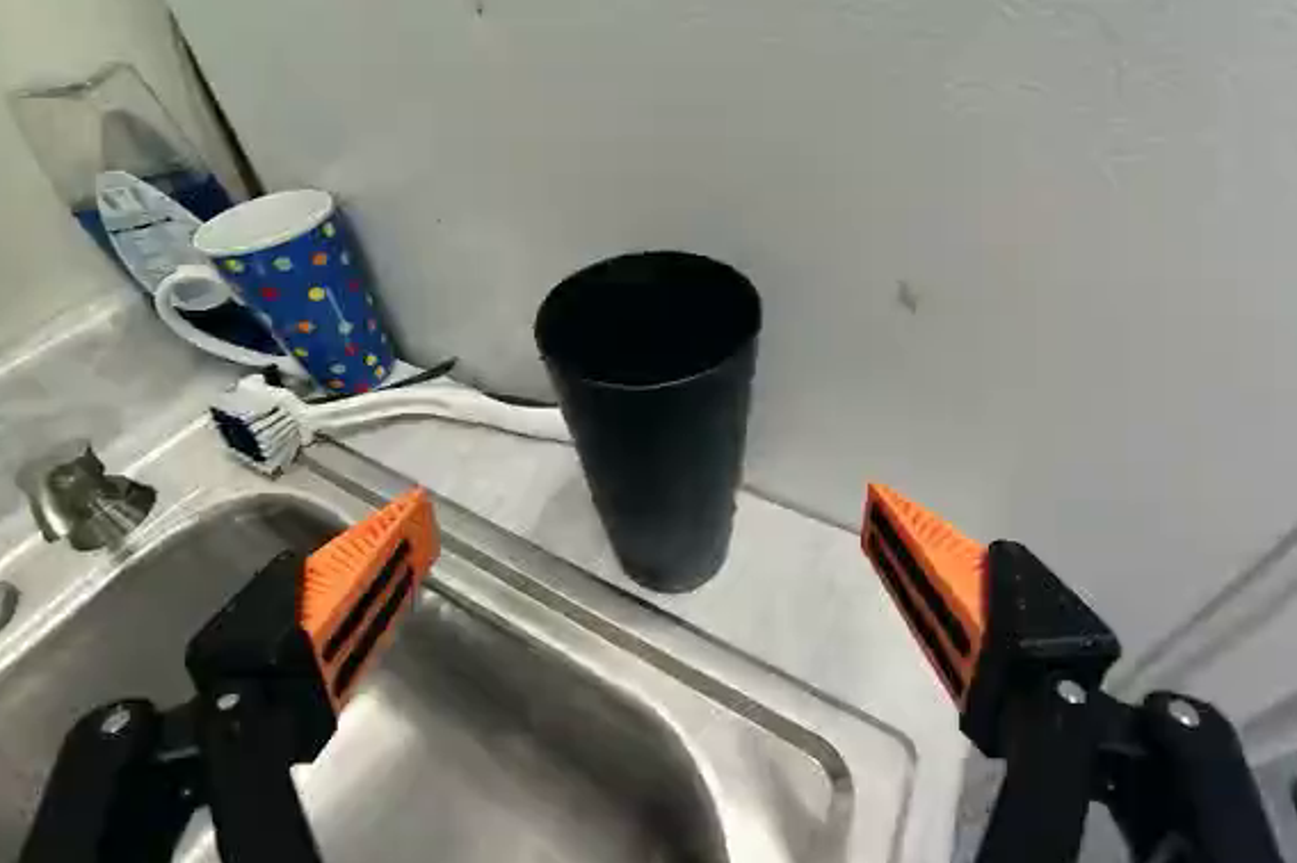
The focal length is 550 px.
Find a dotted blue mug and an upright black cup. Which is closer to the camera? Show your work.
Dotted blue mug: pixel (304, 293), depth ≈ 36.4 cm
Upright black cup: pixel (658, 414), depth ≈ 19.0 cm
Compare the depths: 19.0 < 36.4
Closer: upright black cup
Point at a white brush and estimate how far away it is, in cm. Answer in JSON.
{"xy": [409, 409], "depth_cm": 39.7}
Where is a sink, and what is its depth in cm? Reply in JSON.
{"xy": [542, 722], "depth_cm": 28.1}
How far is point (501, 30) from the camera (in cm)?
23.3
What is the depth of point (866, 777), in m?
0.231
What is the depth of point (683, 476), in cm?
22.1
